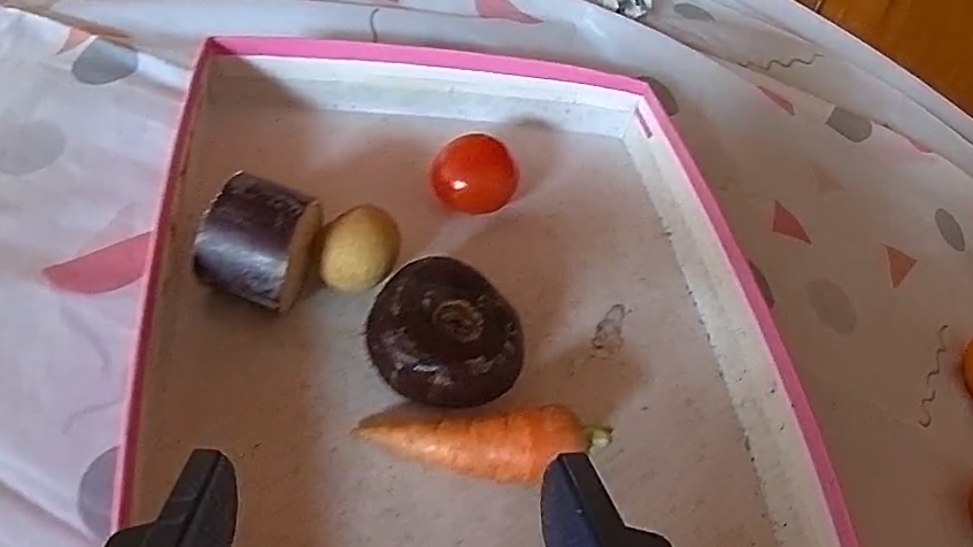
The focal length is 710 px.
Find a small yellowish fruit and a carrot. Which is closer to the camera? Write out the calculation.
Small yellowish fruit: at (357, 246), depth ~ 19.9 cm
Carrot: at (472, 439), depth ~ 17.6 cm
Depths: 17.6 < 19.9
Closer: carrot
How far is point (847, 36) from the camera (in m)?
0.409
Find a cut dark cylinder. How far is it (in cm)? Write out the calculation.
Location: (254, 237)
Endpoints: (237, 298), (281, 184)
Size in the image = sqrt((281 - 237)**2 + (298 - 184)**2) = 122 px
Real size ~ 3.3 cm
Distance = focal length * real size / size in the image = 710 * 3.3 / 122 = 19.2 cm
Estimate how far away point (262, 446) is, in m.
0.179
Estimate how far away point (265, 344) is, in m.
0.199
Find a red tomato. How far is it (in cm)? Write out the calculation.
Location: (476, 171)
Endpoints: (433, 196), (513, 156)
Size in the image = sqrt((513 - 433)**2 + (196 - 156)**2) = 89 px
Real size ~ 3.1 cm
Distance = focal length * real size / size in the image = 710 * 3.1 / 89 = 24.7 cm
